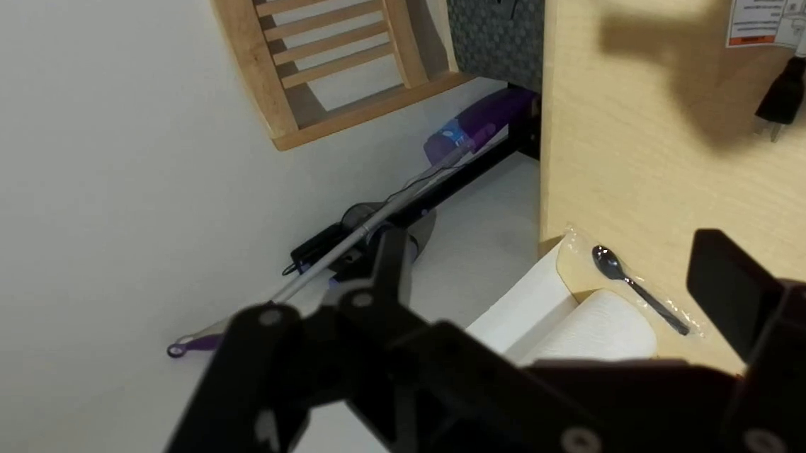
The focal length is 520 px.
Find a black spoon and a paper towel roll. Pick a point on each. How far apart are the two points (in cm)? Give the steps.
Black spoon: at (603, 255), depth ≈ 61.4 cm
Paper towel roll: at (605, 333), depth ≈ 60.2 cm
Gap across the image ≈ 8.9 cm
Depth gap = 61.4 − 60.2 = 1.2 cm
Distance = √(gap across the image² + depth gap²) = √(8.9² + 1.2²) = 9.0 cm
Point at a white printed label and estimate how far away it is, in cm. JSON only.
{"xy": [773, 8], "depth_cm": 38.0}
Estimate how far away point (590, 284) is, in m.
0.661
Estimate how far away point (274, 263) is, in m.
1.223
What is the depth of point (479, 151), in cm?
140.8
